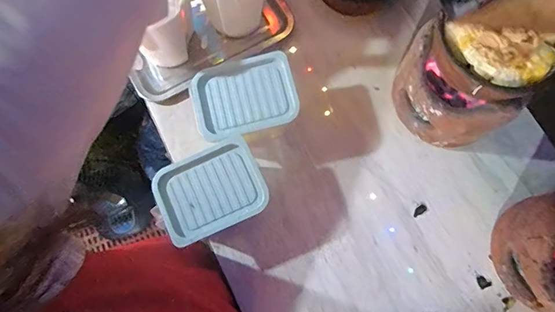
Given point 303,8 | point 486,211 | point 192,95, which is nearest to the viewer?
point 192,95

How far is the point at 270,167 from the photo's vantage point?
2.176 feet

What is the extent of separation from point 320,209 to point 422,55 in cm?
28.6

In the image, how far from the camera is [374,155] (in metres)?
0.665

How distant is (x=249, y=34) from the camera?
2.360ft

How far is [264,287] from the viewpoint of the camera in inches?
23.63

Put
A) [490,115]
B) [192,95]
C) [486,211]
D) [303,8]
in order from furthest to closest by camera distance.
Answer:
[303,8] > [486,211] > [192,95] > [490,115]

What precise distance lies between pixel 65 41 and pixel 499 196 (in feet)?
2.187

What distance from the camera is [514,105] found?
20.01 inches

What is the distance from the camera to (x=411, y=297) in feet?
1.998

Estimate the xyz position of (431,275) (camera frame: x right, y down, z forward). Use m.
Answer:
(0.246, 0.190, 0.618)

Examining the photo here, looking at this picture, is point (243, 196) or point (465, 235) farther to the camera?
point (465, 235)

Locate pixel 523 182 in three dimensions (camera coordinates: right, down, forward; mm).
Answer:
(413, 45, 652)

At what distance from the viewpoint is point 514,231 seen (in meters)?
0.559

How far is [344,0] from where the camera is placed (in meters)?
0.713

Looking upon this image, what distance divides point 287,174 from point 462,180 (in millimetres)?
291

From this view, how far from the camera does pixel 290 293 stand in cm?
60.7

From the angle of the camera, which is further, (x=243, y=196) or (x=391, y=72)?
(x=391, y=72)

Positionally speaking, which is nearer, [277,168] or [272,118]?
[272,118]

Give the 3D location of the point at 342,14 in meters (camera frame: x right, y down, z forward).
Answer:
(0.119, -0.261, 0.716)

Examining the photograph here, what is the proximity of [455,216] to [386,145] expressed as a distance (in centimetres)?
16.1

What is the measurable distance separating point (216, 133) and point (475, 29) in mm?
372

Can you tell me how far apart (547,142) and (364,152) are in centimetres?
30.5
